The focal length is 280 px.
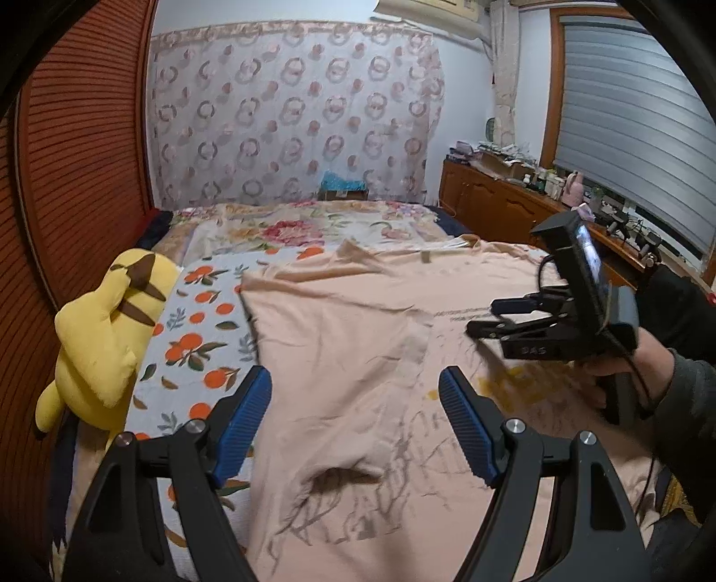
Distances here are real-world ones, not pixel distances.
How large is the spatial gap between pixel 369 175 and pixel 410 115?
605mm

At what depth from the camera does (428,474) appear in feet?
0.513

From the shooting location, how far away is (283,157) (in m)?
1.786

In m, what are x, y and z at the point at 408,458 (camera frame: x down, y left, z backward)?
(0.113, -0.037, -0.167)

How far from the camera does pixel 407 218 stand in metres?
1.346

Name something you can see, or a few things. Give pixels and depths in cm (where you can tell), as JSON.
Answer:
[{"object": "wooden cabinet", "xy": [506, 202], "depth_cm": 151.4}, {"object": "yellow plush toy", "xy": [108, 340]}, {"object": "wooden slatted door", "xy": [76, 179]}, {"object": "floral quilt", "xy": [313, 228], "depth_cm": 114.7}, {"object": "orange-print sheet", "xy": [202, 340], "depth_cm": 24.1}]

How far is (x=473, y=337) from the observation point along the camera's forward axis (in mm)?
269

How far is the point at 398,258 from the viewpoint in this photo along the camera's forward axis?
1.262ft

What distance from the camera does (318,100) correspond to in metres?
1.601

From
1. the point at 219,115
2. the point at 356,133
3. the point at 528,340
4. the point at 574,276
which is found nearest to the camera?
the point at 574,276

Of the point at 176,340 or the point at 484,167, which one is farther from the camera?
the point at 484,167

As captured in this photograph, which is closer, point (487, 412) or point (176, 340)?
point (487, 412)

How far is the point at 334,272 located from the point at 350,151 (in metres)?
1.879

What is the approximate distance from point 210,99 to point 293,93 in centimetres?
60.8

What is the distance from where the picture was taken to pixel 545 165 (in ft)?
4.885

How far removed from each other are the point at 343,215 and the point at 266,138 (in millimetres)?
1018

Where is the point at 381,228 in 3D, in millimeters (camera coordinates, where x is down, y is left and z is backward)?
(-312, -118, -1212)

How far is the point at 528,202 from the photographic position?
1.339 meters
